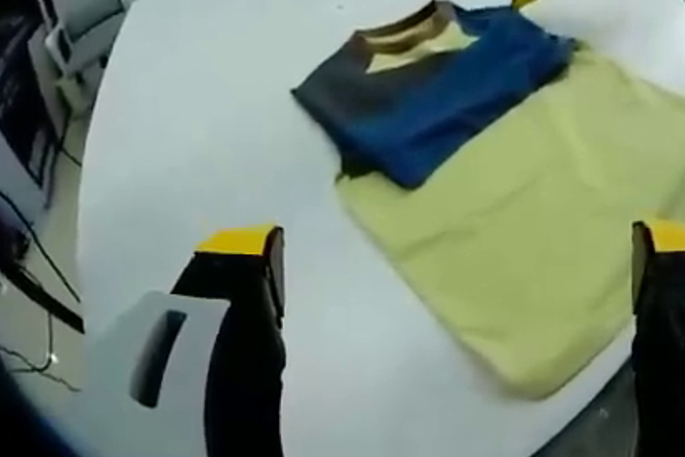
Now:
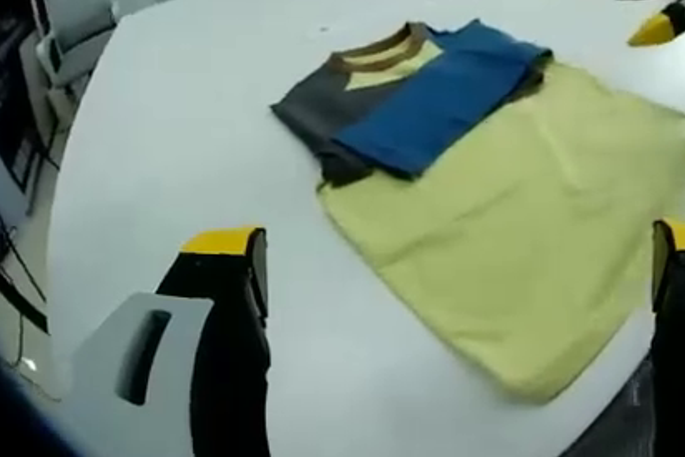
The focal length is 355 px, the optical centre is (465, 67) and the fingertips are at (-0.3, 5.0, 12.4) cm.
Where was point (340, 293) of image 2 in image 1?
[358, 286]
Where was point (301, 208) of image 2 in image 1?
[320, 199]
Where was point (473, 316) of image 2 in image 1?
[481, 313]
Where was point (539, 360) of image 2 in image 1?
[540, 357]
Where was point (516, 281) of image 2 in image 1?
[527, 277]
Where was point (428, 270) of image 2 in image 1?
[443, 265]
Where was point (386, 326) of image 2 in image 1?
[402, 320]
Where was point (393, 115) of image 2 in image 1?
[413, 102]
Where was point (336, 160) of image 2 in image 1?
[355, 150]
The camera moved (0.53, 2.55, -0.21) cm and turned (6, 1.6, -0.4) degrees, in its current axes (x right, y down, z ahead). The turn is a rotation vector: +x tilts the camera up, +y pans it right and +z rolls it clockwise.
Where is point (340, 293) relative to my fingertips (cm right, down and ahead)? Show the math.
In image 1: (358, 286)
Lens distortion: large, but it mostly cancels out here
Corrected for the turn = (358, 286) rotated by (-6, -1.6, 0.4) degrees = (337, 343)
Disparity in y = 343 - 293 = 50 px
Pixels from centre = 343 - 67 = 276 px
Depth = (focal length * move down - pixels from centre * move ahead) / disparity = (355 * 2.55 - 276 * (-0.21)) / 50 = (905.25 - (-57.96)) / 50 = 963.21 / 50 = 19.3 cm
Right of the camera ≈ -8.5 cm
Down from the camera ≈ 15.3 cm
From the fingertips = (right, down, depth) - fingertips = (-8.5, 15.3, 19.3) - (-0.3, 5.0, 12.4) = (-8.2, 10.3, 6.9) cm
Would the fingertips close on that exact spot? no
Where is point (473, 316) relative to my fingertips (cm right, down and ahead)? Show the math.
In image 1: (481, 313)
Lens distortion: large, but it mostly cancels out here
Corrected for the turn = (481, 313) rotated by (-6, -1.6, 0.4) degrees = (470, 372)
Disparity in y = 372 - 316 = 56 px
Pixels from centre = 372 - 67 = 305 px
Depth = (focal length * move down - pixels from centre * move ahead) / disparity = (355 * 2.55 - 305 * (-0.21)) / 56 = (905.25 - (-64.05)) / 56 = 969.3 / 56 = 17.3 cm
Right of the camera ≈ 0.4 cm
Down from the camera ≈ 14.8 cm
From the fingertips = (right, down, depth) - fingertips = (0.4, 14.8, 17.3) - (-0.3, 5.0, 12.4) = (0.7, 9.8, 4.9) cm
Would the fingertips close on that exact spot? no
